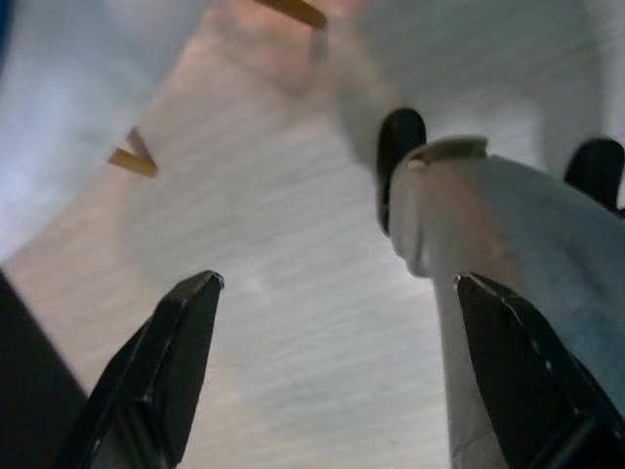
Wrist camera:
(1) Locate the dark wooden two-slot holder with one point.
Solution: Dark wooden two-slot holder not visible
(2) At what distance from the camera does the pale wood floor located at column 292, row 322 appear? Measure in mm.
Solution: 681
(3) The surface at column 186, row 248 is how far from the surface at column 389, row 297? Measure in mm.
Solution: 339
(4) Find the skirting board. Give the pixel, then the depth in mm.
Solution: Skirting board not visible
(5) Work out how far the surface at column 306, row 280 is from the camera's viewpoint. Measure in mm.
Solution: 649
